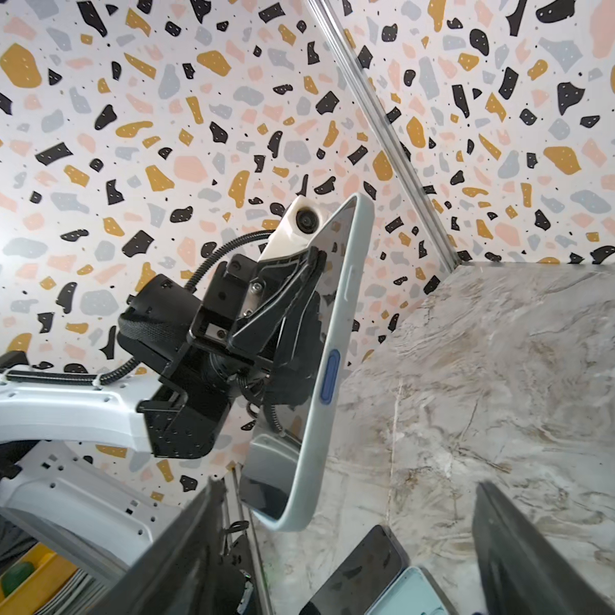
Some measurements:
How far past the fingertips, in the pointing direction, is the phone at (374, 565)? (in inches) 7.0
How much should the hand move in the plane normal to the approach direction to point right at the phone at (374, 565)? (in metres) 0.034 to the right, 0.364 down
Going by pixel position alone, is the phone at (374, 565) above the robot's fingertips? no
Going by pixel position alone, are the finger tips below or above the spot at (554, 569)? above
